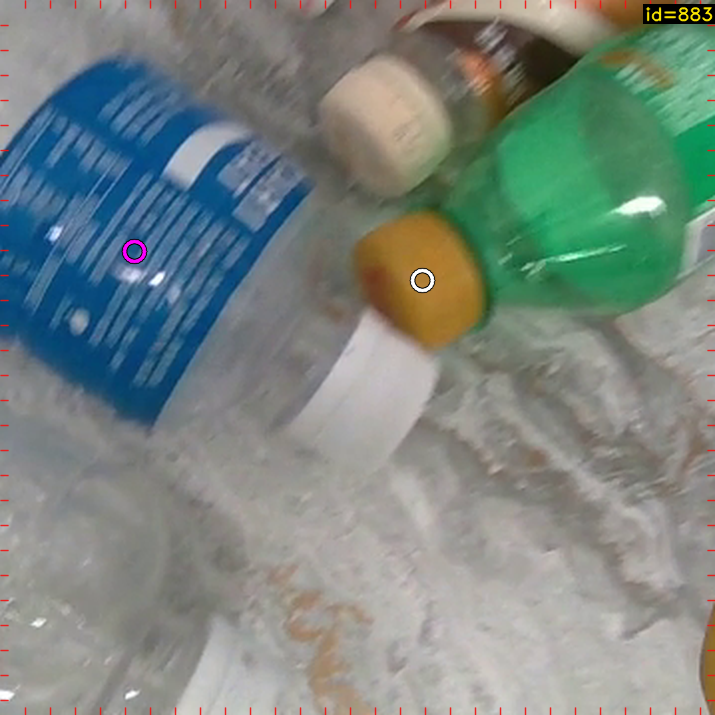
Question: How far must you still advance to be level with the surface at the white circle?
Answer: 86 mm.

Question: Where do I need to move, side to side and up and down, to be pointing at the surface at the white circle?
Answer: 17 mm right and 14 mm up to line up with the surface at the white circle.

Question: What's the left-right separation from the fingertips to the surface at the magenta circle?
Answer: 35 mm left, more or less.

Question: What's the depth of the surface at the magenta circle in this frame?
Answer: Somewhere near 132 mm.

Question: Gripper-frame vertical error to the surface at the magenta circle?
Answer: Approximately 30 mm up.

